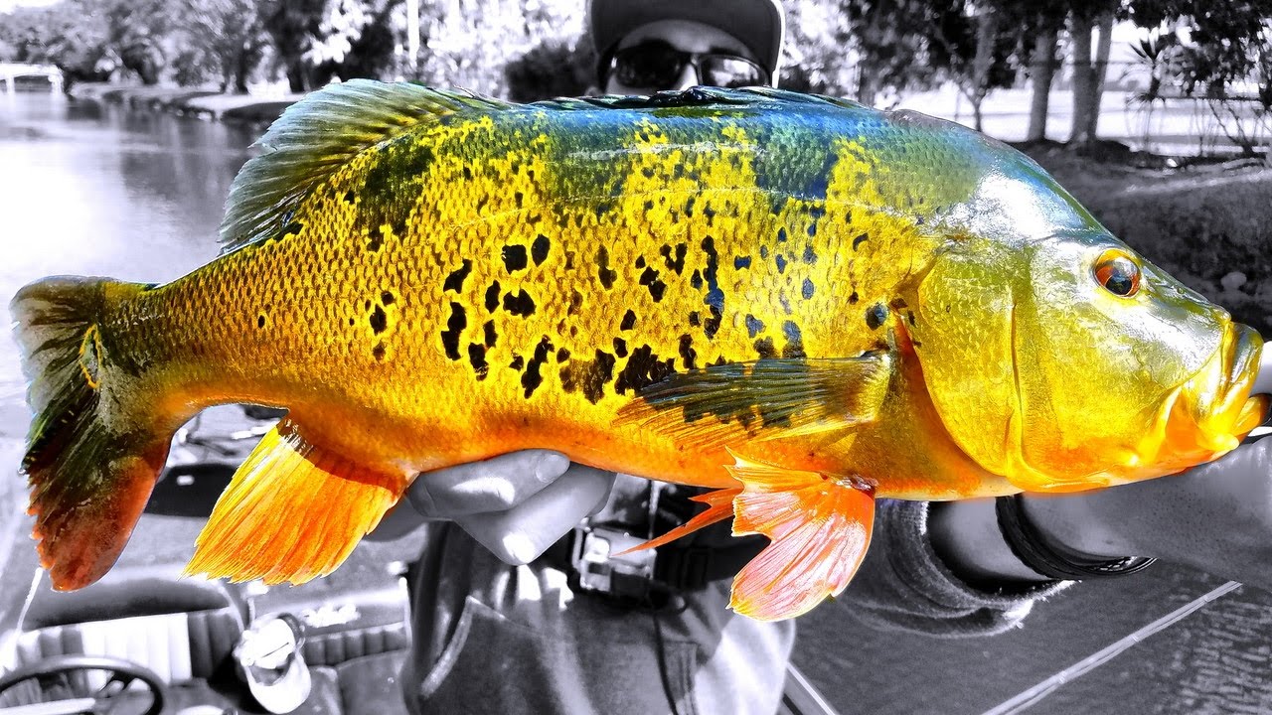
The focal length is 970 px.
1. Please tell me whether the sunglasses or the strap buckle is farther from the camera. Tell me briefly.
Looks like the sunglasses.
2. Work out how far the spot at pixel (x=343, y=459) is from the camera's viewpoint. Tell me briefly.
That's 385 mm.
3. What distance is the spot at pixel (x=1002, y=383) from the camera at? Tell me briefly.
It's about 323 mm away.
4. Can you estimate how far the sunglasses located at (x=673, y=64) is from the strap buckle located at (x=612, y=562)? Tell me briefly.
They're about 439 mm apart.
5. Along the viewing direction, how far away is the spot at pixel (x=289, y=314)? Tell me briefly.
The depth is 367 mm.
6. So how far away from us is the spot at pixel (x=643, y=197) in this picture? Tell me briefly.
The spot at pixel (x=643, y=197) sits about 343 mm away.
